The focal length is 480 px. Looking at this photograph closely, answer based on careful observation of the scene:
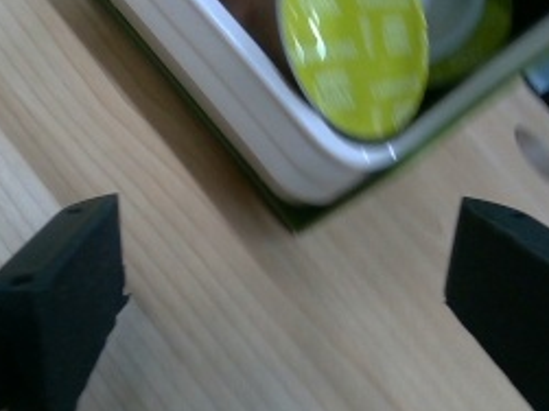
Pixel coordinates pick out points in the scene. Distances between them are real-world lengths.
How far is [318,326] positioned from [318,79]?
8.8 centimetres

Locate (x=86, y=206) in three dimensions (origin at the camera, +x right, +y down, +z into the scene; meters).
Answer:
(-0.036, 0.000, 0.089)

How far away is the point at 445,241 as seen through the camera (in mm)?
231

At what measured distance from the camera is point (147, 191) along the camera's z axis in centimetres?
15.2

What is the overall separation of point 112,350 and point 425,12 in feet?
0.418

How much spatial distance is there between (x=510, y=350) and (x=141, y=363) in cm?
8.7

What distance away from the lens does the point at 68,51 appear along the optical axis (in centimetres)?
16.2

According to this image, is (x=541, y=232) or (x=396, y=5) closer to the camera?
(x=541, y=232)

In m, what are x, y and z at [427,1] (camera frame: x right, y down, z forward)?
(0.043, -0.058, 0.138)

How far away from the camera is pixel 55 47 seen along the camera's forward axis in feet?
0.525

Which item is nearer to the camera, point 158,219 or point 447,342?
point 158,219

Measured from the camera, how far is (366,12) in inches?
4.68

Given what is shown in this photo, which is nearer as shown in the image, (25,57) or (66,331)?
(66,331)

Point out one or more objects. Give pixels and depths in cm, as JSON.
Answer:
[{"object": "white tray", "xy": [235, 97], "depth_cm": 12.2}, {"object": "yellow capsule lid", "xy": [351, 36], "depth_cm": 11.6}]

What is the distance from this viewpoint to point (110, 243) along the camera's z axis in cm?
8.9

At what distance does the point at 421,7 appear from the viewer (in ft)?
0.420

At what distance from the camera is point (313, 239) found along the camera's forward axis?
0.601 feet

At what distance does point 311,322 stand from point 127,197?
0.243 feet
